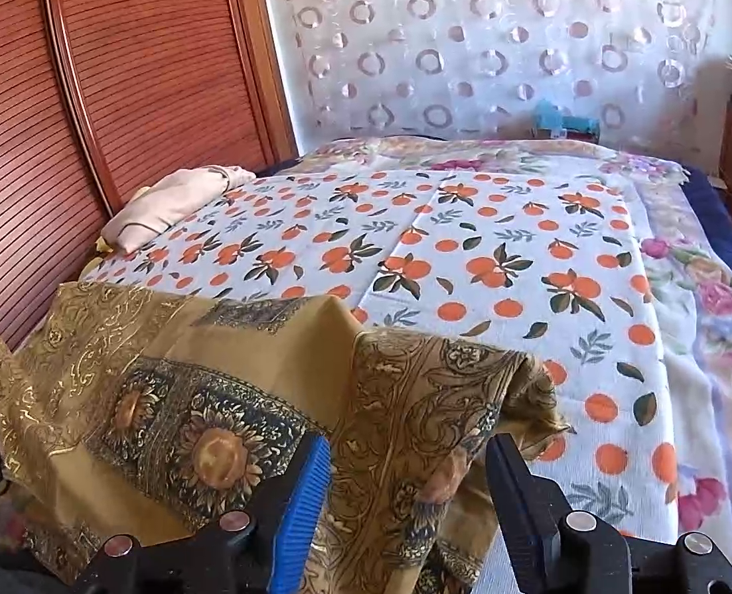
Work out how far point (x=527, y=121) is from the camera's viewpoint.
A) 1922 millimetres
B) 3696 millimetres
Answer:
A
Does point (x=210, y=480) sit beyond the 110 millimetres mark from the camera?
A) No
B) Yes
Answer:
B
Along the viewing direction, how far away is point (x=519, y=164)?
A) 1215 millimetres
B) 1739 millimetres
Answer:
A
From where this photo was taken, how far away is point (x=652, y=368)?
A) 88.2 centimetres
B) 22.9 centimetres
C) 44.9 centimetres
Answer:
B
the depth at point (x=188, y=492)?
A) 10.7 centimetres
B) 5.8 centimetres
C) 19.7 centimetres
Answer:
C
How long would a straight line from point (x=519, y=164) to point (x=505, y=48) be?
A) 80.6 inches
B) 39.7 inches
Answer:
B
